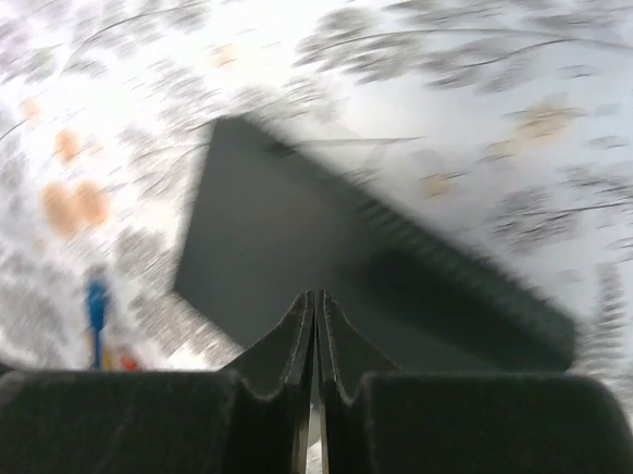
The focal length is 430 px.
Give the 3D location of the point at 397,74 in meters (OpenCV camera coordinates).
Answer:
(0.029, -0.059, 0.155)

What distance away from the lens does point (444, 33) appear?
0.143m

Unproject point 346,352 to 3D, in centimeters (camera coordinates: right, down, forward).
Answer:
(0.6, 2.5, 9.0)

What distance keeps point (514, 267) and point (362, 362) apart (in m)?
0.097

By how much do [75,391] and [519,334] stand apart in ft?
0.447

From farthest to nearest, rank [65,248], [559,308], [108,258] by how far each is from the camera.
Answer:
[65,248] > [108,258] > [559,308]

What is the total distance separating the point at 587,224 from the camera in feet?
0.457

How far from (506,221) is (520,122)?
0.034 m

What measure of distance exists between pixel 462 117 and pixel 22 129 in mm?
290

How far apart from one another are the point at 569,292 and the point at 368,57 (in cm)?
11.2

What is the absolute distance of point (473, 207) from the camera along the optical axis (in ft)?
0.512

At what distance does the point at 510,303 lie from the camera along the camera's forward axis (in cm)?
14.3

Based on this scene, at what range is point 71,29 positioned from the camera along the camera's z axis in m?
0.234

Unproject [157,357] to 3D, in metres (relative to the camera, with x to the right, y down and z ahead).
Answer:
(-0.112, 0.084, 0.297)

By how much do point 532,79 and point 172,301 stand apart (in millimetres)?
225

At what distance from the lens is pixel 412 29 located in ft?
0.484

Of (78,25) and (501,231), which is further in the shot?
(78,25)

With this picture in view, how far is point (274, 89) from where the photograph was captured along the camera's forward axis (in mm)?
182

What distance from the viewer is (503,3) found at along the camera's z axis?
0.132m

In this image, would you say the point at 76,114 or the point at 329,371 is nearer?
the point at 329,371

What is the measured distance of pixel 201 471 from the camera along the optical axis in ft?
0.095

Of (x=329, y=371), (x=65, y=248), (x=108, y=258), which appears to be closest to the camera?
(x=329, y=371)
